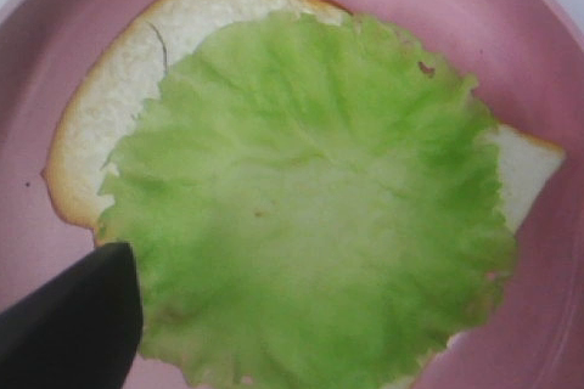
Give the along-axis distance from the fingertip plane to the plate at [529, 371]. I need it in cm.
5.0 centimetres in the pointing direction.

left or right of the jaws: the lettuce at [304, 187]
Hmm, left.

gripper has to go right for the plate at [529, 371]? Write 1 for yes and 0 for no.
1

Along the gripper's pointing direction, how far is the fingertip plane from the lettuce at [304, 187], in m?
Roughly 0.055 metres.

